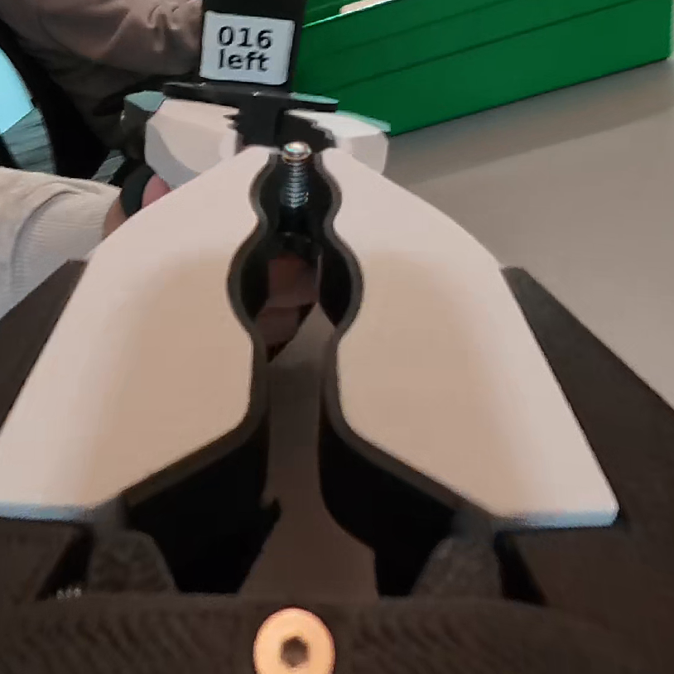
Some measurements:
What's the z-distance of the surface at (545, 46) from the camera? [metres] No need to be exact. 0.44
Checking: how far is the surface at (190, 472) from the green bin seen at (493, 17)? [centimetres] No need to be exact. 44
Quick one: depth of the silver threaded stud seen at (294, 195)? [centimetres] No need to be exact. 13
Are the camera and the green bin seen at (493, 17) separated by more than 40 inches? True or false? false
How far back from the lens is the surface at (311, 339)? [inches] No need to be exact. 13
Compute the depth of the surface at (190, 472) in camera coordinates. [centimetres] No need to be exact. 7
